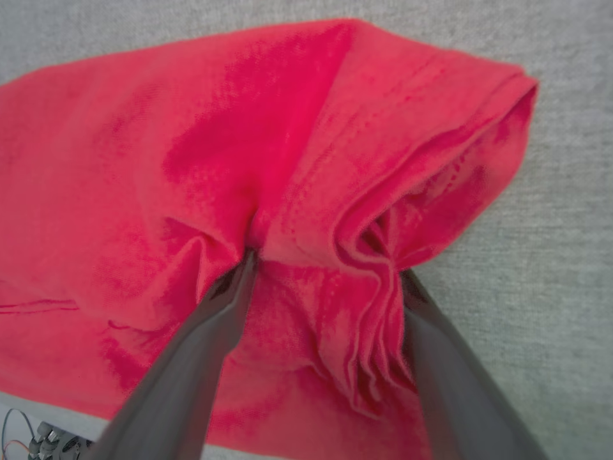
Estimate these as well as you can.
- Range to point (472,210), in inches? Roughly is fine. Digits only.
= 3
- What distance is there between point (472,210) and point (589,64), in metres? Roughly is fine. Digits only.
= 0.04
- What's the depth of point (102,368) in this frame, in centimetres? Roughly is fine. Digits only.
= 13
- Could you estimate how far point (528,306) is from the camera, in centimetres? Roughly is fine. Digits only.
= 8
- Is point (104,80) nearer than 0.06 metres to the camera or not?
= no
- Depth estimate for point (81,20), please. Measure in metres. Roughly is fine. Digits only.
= 0.11
